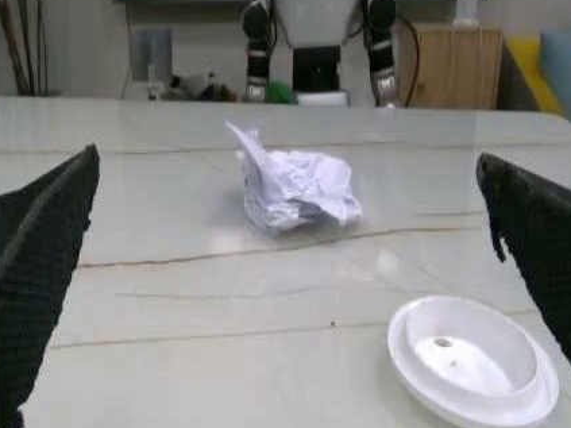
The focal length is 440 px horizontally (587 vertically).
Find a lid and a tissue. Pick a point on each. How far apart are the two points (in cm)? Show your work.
Lid: pixel (470, 359), depth ≈ 28.2 cm
Tissue: pixel (292, 182), depth ≈ 45.1 cm
Difference in the image plane ≈ 12.4 cm
Depth difference = 45.1 − 28.2 = 16.9 cm
Total distance = √(difference in the image plane² + depth difference²) = √(12.4² + 16.9²) = 21.0 cm
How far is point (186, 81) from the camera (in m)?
2.286
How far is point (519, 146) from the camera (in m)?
0.645
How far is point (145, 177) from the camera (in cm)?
57.0
